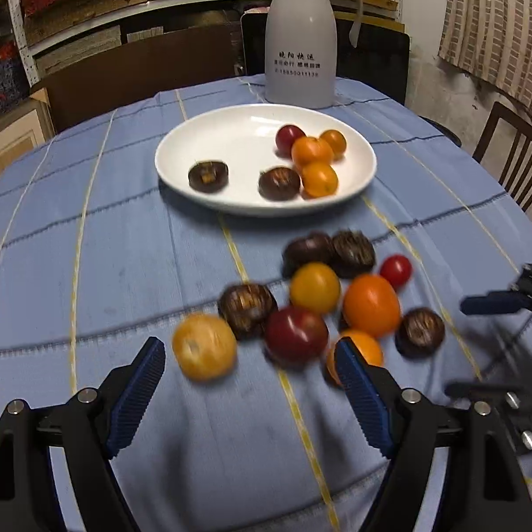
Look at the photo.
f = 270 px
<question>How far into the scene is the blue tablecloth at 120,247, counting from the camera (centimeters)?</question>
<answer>24.8 centimeters</answer>
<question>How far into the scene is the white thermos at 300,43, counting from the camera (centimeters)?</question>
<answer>33.2 centimeters</answer>
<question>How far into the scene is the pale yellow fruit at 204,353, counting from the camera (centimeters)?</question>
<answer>15.4 centimeters</answer>
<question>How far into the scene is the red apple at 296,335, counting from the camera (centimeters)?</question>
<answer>15.4 centimeters</answer>
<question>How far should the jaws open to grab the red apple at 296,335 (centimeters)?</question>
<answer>4.0 centimeters</answer>
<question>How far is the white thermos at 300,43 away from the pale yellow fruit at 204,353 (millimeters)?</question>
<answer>480 millimeters</answer>
